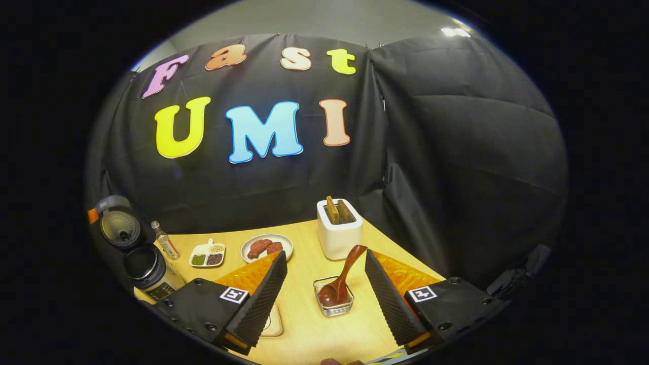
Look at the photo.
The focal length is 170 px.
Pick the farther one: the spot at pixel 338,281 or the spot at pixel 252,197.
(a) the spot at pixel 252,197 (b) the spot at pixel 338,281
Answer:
(a)
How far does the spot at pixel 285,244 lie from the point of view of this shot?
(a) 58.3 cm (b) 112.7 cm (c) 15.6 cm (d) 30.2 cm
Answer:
(a)
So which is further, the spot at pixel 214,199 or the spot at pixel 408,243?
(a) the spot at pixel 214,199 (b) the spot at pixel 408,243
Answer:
(b)
